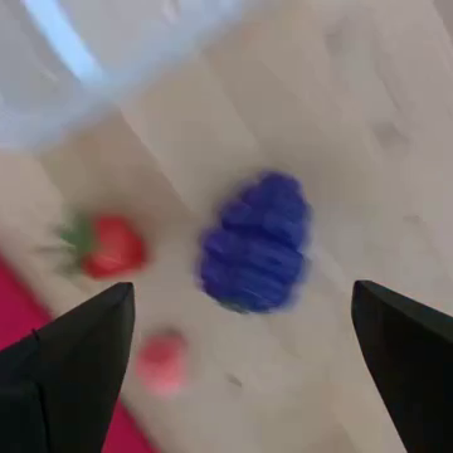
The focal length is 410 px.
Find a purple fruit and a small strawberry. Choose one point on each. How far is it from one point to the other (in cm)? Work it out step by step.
Purple fruit: at (254, 243), depth ≈ 16.7 cm
Small strawberry: at (107, 246), depth ≈ 19.6 cm
Gap in the image plane ≈ 6.7 cm
Depth gap = 19.6 − 16.7 = 2.9 cm
Distance = √(gap in the image plane² + depth gap²) = √(6.7² + 2.9²) = 7.3 cm
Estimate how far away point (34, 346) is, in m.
0.068
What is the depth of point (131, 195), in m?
0.198
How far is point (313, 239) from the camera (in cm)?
21.1
